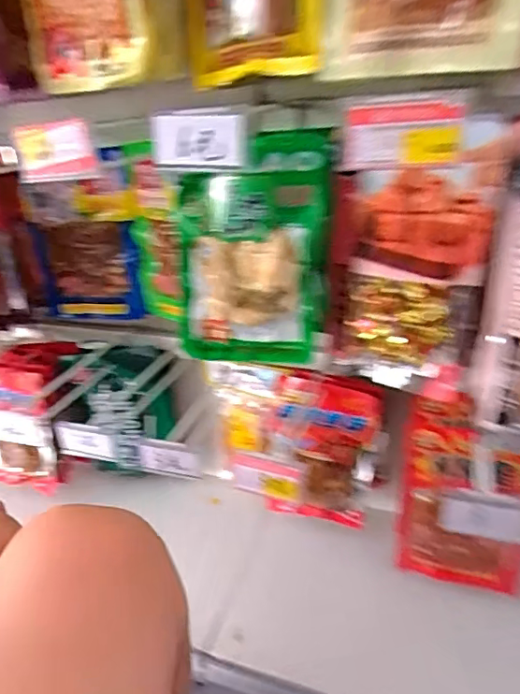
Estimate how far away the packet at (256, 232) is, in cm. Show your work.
Edge pixels: (259, 132), (249, 363)
Real size ≈ 23.3 cm
Size in the image = √((259 − 249)² + (363 − 132)²) = 231 px
Focal length ≈ 540 px
Depth = focal length × real size ÷ size in the image = 540 × 23.3 ÷ 231 = 54.5 cm
